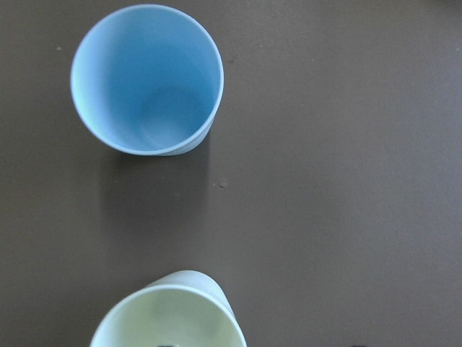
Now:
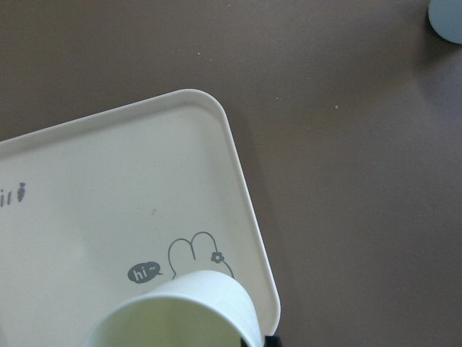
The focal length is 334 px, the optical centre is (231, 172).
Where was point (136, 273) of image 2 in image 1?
out of view
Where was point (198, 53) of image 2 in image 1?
out of view
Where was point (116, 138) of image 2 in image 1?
out of view
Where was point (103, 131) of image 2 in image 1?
out of view
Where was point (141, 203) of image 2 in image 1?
out of view
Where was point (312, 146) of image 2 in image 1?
out of view
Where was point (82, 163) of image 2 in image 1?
out of view
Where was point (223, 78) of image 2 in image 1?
out of view
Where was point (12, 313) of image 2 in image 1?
out of view
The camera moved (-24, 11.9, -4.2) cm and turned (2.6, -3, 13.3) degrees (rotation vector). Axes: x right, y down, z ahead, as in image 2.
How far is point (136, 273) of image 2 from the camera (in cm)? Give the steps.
Match in image 1: out of view, so can't triangulate
Depth by eye ≈ 28.3 cm
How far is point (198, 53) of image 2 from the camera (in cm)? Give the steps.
Match in image 1: out of view, so can't triangulate
Depth by eye ≈ 30.5 cm
